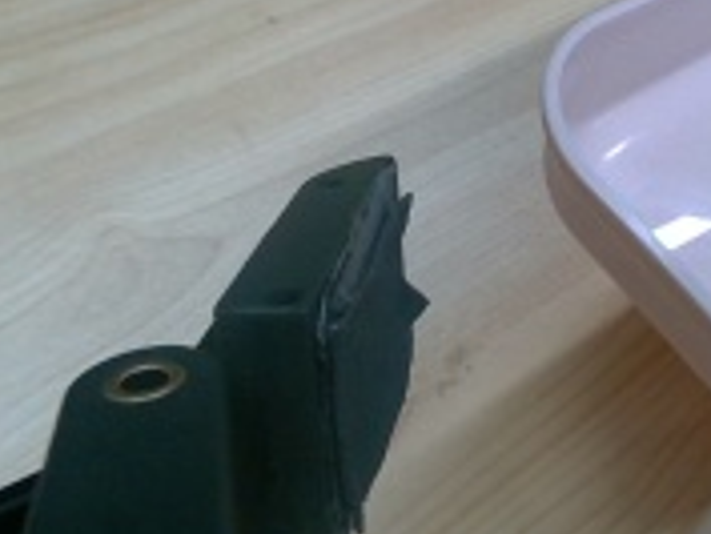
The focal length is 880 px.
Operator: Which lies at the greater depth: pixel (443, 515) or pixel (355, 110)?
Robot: Pixel (355, 110)
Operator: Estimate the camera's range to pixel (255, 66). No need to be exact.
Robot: 0.26 m
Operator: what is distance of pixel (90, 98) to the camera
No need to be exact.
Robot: 0.25 m
